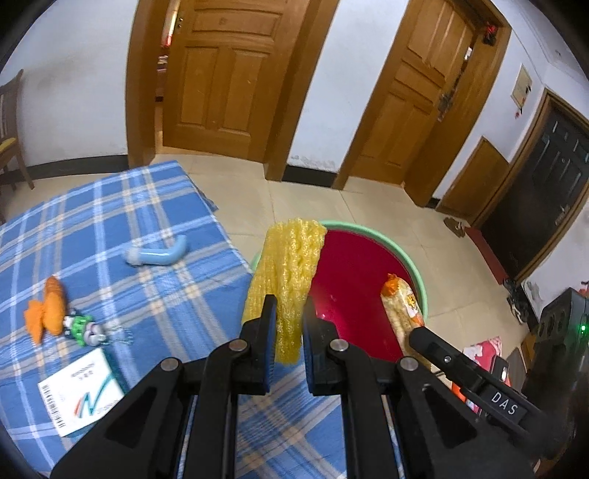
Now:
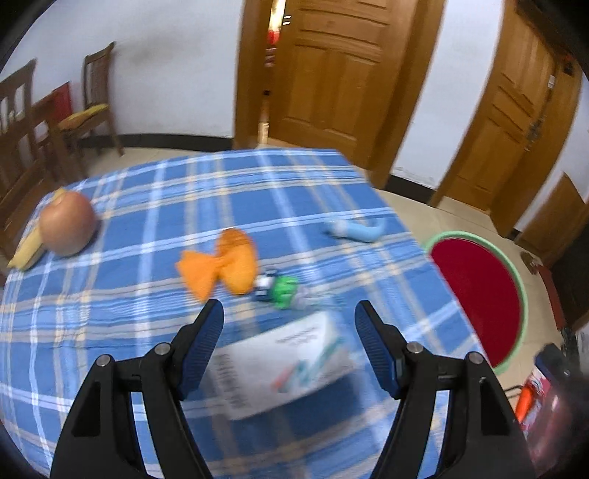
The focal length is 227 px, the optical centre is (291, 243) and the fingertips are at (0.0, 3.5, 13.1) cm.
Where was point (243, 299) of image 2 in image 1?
[61, 338]
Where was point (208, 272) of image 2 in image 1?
[38, 319]
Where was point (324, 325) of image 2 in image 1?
[100, 361]
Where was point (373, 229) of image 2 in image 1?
[170, 250]
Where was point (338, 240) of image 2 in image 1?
[138, 268]
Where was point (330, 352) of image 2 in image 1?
[105, 386]
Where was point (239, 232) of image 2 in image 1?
[55, 279]
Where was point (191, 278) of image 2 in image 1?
[30, 325]
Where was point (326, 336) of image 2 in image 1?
[100, 371]
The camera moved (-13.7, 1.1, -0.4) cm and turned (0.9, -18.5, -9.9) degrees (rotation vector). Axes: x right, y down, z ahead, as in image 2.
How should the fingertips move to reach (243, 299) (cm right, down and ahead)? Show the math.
Same point in image 1: (61, 338)
Lens distortion: too large to triangulate
Estimated depth ~ 17.4 cm
Right of the camera ~ -3.8 cm
Down from the camera ~ 4.4 cm
Offset = (right, down, depth) - fingertips = (-3.8, 4.4, 17.4) - (0.0, 3.5, 13.1) = (-3.8, 0.9, 4.3) cm
Between the fingers? no
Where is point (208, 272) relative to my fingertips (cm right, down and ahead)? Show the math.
Same point in image 1: (38, 319)
Lens distortion: too large to triangulate
Estimated depth ~ 17.0 cm
Right of the camera ~ -6.5 cm
Down from the camera ~ 2.3 cm
Offset = (right, down, depth) - fingertips = (-6.5, 2.3, 17.0) - (0.0, 3.5, 13.1) = (-6.5, -1.2, 3.9) cm
Between the fingers? no
